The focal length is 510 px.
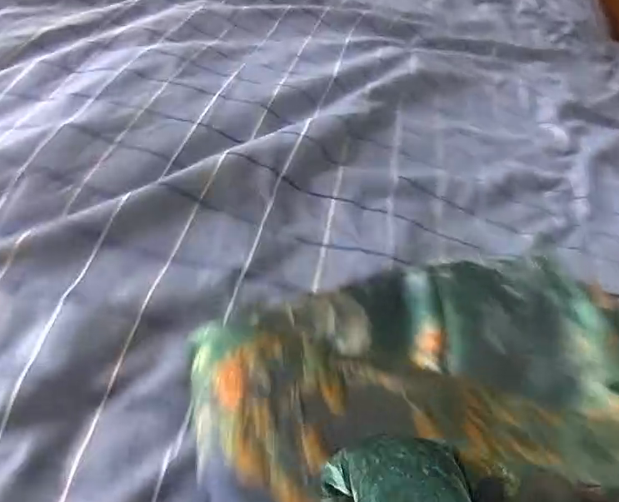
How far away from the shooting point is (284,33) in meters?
0.631

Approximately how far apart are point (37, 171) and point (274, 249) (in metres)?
0.190

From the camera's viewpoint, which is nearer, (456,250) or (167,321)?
(167,321)

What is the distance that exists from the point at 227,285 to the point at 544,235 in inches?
12.99

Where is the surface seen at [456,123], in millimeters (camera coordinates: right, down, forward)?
(171, -161, 600)

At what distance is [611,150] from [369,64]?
16.36 inches

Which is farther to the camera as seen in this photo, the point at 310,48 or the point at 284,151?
the point at 310,48

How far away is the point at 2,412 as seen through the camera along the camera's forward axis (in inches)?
9.01

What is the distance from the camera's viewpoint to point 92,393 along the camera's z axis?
251 mm

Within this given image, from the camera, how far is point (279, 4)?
701mm

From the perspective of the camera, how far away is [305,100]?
504mm

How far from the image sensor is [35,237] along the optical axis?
0.986ft

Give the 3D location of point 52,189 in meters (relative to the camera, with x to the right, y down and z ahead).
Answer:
(-0.183, -0.052, 0.332)

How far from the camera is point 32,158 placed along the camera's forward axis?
0.348 meters

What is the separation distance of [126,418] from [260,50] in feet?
1.485

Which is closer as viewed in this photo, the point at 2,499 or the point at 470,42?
the point at 2,499

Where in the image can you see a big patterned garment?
(525, 395)

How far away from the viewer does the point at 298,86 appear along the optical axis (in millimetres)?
521

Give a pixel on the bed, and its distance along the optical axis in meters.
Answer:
[108, 146], 0.376 meters
